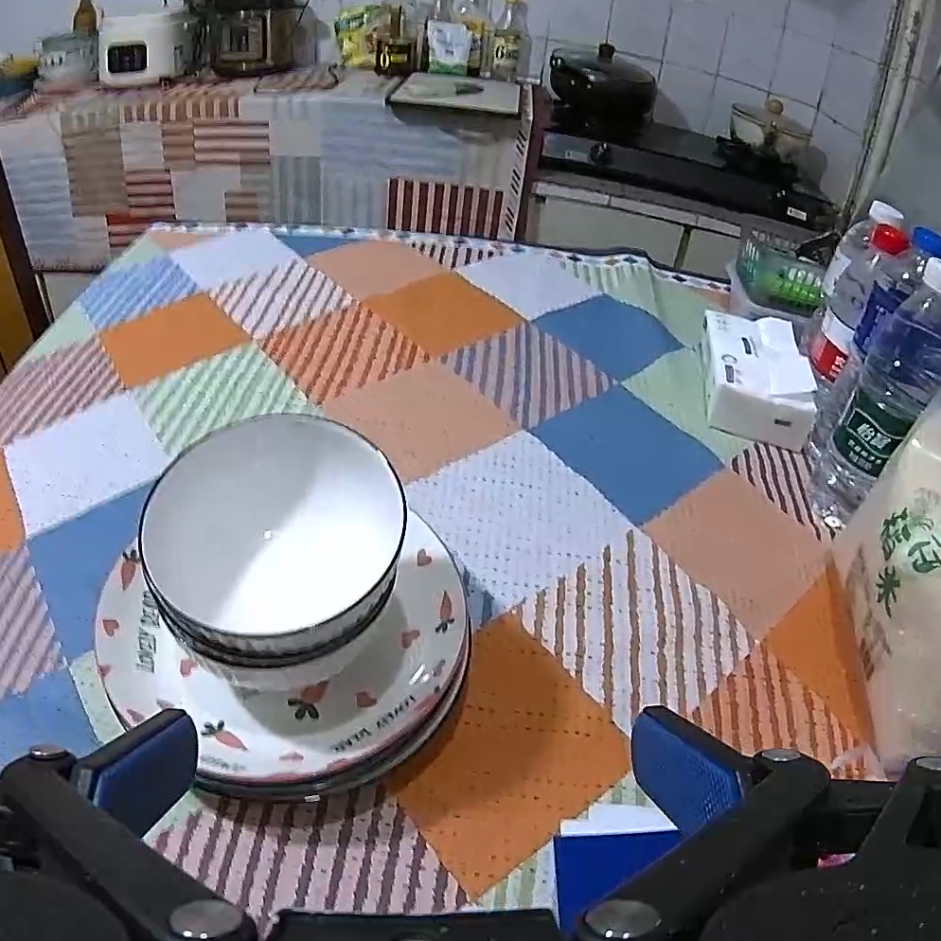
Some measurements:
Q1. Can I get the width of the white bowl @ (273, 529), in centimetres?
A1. Approx. 11.7 centimetres.

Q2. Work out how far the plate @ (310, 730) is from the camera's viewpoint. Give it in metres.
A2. Approx. 0.343 metres.

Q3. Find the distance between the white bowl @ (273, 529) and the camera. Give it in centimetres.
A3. Approx. 31.4 centimetres.

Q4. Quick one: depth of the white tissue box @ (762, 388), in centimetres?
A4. Approx. 52.2 centimetres.

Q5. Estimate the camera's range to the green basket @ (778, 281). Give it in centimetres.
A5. Approx. 59.7 centimetres.

